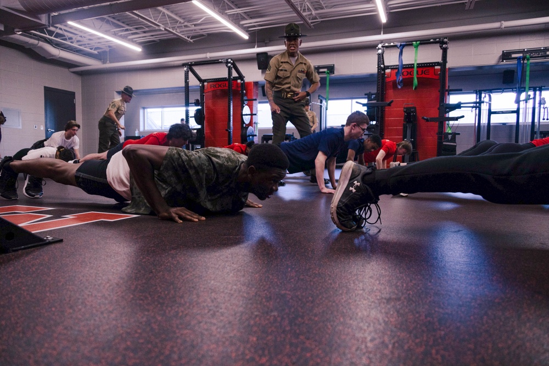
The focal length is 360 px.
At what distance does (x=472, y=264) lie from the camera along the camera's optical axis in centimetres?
117

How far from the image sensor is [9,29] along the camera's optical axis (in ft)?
25.3

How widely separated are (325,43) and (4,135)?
854cm

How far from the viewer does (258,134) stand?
37.9 feet

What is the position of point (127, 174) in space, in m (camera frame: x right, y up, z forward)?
(-0.85, 0.05, 2.05)

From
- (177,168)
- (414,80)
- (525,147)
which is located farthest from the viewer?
(414,80)

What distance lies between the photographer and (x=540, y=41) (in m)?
7.56

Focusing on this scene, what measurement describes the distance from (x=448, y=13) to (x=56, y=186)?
28.8 feet

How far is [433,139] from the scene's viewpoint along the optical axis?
594cm

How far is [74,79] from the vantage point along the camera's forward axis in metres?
11.5

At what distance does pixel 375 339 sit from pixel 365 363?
0.28 feet

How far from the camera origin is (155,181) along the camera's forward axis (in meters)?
1.92

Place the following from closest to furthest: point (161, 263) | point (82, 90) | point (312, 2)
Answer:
point (161, 263) → point (312, 2) → point (82, 90)

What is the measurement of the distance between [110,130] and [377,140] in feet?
15.0

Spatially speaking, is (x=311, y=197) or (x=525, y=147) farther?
(x=311, y=197)

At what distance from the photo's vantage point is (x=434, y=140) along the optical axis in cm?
593

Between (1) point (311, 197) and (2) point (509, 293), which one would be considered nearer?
(2) point (509, 293)

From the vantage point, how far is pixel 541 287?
3.10 ft

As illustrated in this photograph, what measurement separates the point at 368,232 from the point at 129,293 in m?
1.14

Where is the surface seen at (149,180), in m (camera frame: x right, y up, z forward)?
(-0.64, 0.01, 1.82)

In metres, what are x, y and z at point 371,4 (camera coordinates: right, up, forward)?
(2.21, 4.08, 8.11)

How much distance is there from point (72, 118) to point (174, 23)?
15.9ft

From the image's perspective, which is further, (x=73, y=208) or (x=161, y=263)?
(x=73, y=208)
